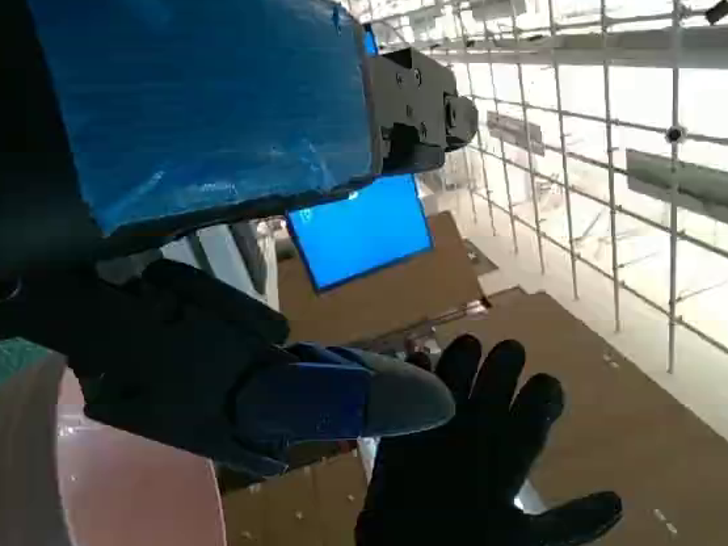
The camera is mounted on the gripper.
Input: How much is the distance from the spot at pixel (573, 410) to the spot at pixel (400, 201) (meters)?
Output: approx. 1.98 m
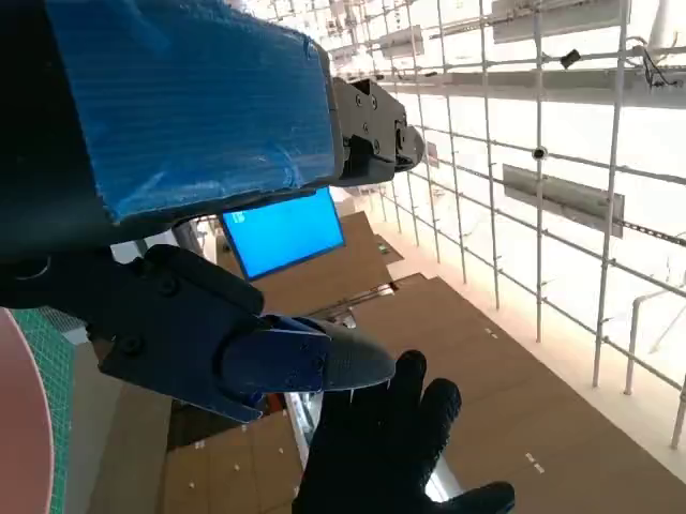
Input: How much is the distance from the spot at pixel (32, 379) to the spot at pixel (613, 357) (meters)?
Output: approx. 3.56 m
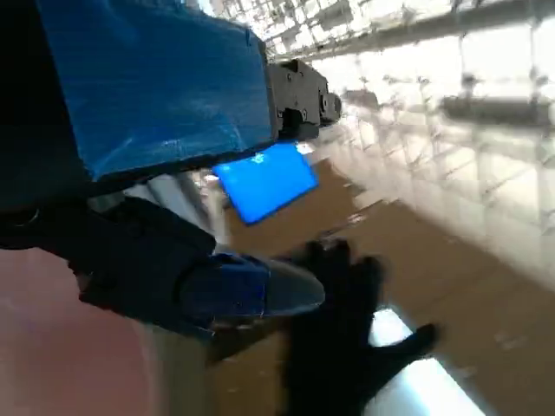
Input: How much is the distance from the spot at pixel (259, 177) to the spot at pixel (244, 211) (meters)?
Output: approx. 0.16 m
